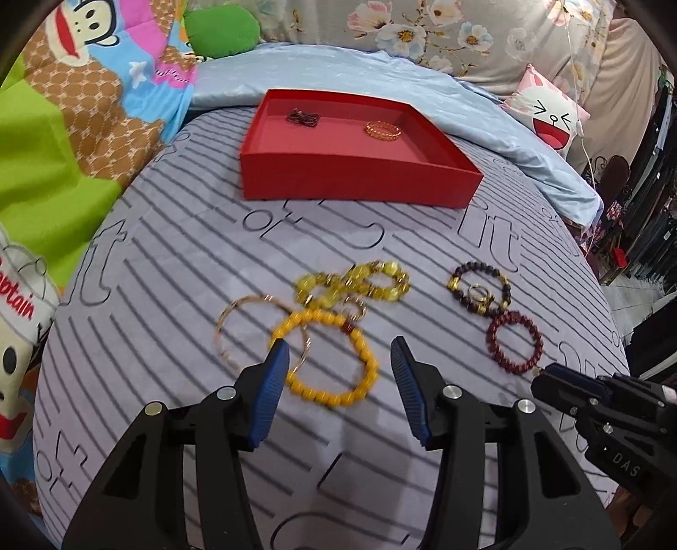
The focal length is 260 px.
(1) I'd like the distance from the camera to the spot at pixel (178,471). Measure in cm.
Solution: 5.1 centimeters
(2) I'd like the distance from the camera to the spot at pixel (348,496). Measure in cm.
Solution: 10.5 centimeters
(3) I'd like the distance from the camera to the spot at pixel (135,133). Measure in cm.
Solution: 25.1 centimeters
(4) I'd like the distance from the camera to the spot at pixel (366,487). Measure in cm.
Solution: 10.9 centimeters
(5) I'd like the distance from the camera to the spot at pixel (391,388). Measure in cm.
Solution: 14.9 centimeters
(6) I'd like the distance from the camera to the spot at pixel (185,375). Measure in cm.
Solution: 13.2 centimeters
